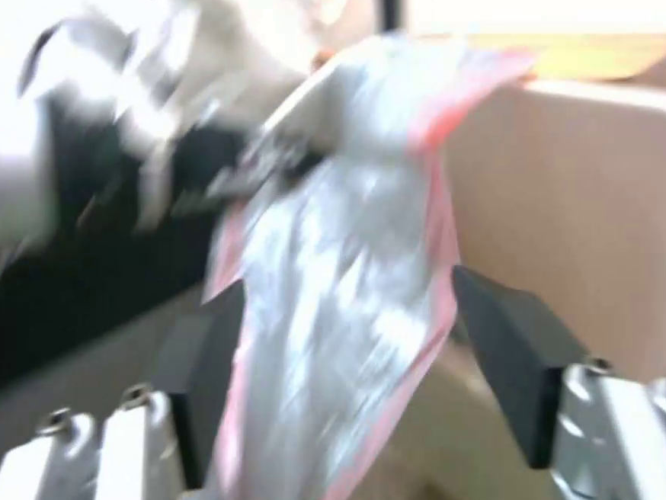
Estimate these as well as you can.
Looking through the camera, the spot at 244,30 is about 48.7 cm away.
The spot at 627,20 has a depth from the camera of 54.8 cm.
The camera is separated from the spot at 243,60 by 49.0 cm.
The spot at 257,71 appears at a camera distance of 52.7 cm.
